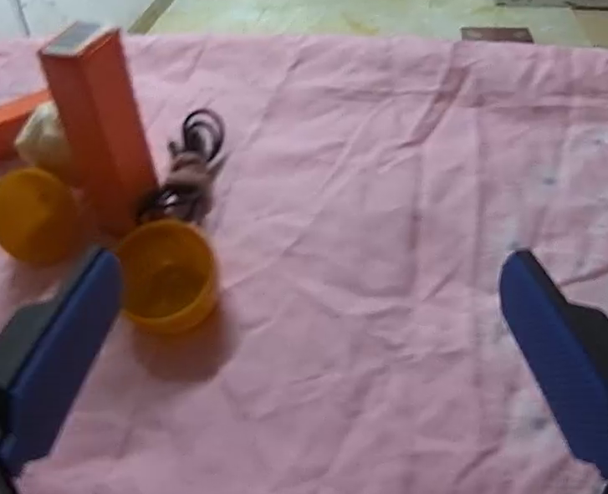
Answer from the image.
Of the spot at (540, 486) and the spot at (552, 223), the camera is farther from the spot at (552, 223).
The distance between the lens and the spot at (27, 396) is 7.0 centimetres.
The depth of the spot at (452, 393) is 15.9 centimetres.
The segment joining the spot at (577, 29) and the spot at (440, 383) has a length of 192.5 centimetres.
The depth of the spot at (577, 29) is 160.3 centimetres.
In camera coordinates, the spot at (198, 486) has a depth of 15.0 centimetres.
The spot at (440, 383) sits 16.2 centimetres from the camera.
